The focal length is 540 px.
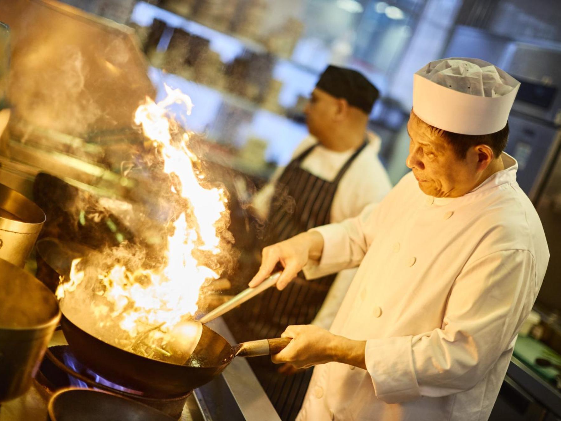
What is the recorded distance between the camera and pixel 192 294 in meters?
1.80

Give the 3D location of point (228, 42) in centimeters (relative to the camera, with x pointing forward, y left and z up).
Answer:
(429, 41, 134)

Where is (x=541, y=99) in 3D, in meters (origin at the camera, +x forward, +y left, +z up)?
(3.93, -1.91, 0.81)

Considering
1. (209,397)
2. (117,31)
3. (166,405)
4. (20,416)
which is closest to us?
(20,416)

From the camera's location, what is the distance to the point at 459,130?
1629 millimetres

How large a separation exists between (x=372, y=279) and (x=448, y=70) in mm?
751

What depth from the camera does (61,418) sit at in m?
1.09

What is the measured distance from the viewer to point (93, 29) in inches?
101

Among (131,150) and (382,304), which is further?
(131,150)

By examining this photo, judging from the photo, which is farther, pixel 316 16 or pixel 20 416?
pixel 316 16

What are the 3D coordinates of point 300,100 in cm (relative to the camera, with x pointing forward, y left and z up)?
(476, -18, 97)

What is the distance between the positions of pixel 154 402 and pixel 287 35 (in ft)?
12.4

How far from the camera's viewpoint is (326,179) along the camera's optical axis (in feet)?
10.3

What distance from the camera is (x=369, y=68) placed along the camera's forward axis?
511cm

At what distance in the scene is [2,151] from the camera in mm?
2340

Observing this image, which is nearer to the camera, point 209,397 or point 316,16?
point 209,397

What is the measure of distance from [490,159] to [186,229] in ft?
3.43

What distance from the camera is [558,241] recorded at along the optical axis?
393 cm

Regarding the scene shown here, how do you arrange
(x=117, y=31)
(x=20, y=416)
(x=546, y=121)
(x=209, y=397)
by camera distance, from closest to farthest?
(x=20, y=416) < (x=209, y=397) < (x=117, y=31) < (x=546, y=121)

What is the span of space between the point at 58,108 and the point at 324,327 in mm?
1804

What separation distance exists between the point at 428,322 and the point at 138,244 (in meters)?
1.19

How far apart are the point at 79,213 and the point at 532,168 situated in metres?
3.17

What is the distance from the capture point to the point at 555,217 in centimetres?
391
